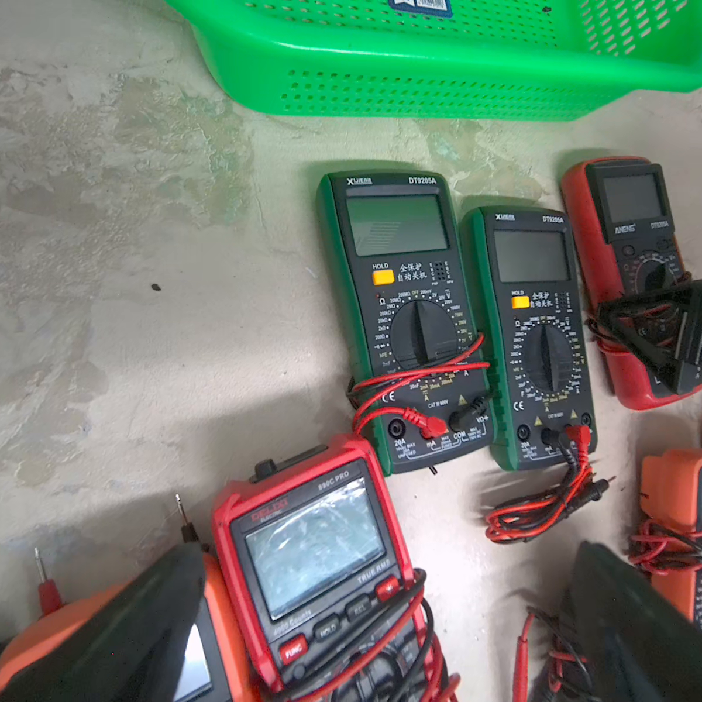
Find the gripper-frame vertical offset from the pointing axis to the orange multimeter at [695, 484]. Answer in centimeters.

down by 11.8 cm

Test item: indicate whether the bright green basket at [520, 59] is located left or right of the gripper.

right

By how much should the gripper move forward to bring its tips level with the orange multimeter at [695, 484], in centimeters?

13.9 cm

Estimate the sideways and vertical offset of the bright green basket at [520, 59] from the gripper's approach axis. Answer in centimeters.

right by 6.6 cm, up by 11.9 cm

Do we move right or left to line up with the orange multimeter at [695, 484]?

right

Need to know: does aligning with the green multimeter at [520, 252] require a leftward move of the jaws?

nope

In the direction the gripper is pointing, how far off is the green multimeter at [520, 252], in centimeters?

20.3 cm

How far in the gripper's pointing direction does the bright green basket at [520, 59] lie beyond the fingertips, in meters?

0.184 m

